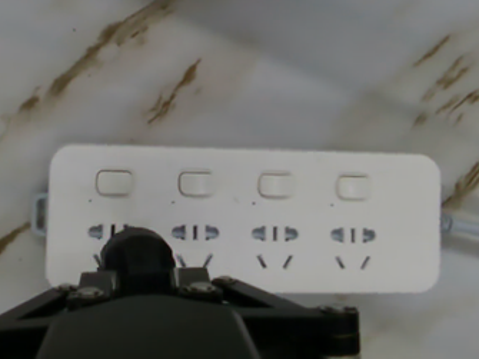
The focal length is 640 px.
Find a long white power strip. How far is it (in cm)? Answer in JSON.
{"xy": [303, 222], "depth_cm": 33.0}
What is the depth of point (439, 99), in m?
0.37
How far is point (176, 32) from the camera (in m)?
0.35
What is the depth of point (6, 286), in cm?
33.6
